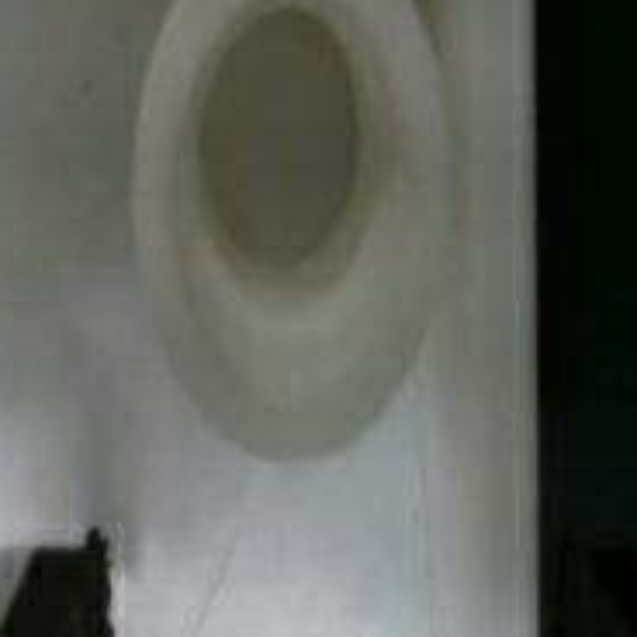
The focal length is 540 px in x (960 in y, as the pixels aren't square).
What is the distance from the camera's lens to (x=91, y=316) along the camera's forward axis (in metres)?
0.089

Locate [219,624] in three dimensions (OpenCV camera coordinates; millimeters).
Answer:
(-18, 32, 103)

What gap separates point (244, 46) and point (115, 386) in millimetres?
39

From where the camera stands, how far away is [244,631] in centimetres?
10.3

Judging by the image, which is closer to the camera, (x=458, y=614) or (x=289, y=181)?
(x=289, y=181)

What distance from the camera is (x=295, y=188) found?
0.291ft

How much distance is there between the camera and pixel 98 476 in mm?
94

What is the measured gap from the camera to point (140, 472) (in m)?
0.095

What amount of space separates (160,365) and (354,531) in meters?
0.039

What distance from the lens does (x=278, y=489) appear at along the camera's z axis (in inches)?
3.87

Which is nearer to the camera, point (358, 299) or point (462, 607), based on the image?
point (358, 299)

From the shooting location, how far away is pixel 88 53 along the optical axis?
0.081m

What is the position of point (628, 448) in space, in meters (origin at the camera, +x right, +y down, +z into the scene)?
(0.058, 0.014, 0.107)

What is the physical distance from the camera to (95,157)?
0.276 feet

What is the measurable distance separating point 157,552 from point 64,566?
24 millimetres

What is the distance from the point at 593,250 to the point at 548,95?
0.060 feet

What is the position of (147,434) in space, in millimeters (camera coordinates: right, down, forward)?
(-30, 11, 94)

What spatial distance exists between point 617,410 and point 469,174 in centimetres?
4.0

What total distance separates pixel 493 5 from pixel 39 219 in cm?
7.4

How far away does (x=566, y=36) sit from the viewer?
9.0 cm
